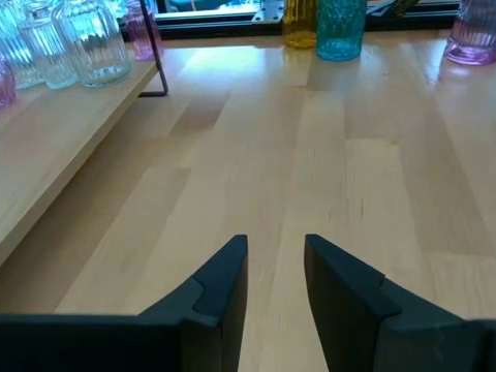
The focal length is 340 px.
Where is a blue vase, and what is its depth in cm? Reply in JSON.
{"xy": [340, 26], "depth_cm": 43.6}
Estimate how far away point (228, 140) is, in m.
0.348
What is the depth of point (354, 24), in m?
0.436
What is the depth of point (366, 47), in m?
0.485
